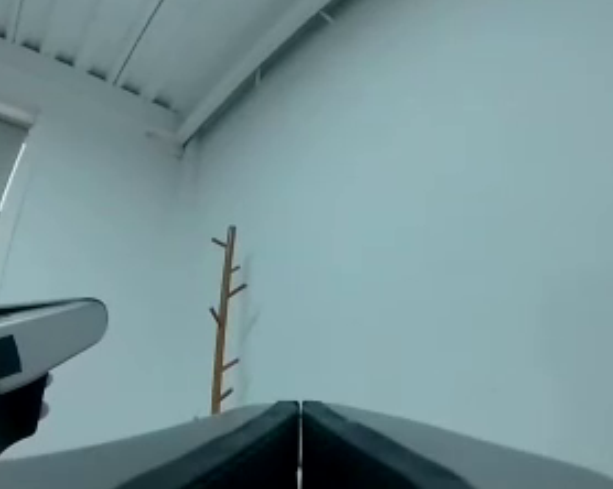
Query: Given the wooden coat stand at <221, 322> and the spot at pixel <503, 353>, return the one farther from the camera.
Result: the wooden coat stand at <221, 322>
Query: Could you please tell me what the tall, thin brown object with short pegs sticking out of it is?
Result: It looks like a wooden coat stand.
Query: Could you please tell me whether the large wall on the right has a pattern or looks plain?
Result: The large wall on the right looks plain, with no obvious pattern.
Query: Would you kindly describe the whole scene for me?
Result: The view looks upwards into the corner of a room with pale walls and a ribbed ceiling, where a brown upright post with short branches stands near the wall. Two dark-edged gripper jaws meet at the bottom of the picture. On the left, part of a light-coloured, rounded device with a dark patch reaches into view.
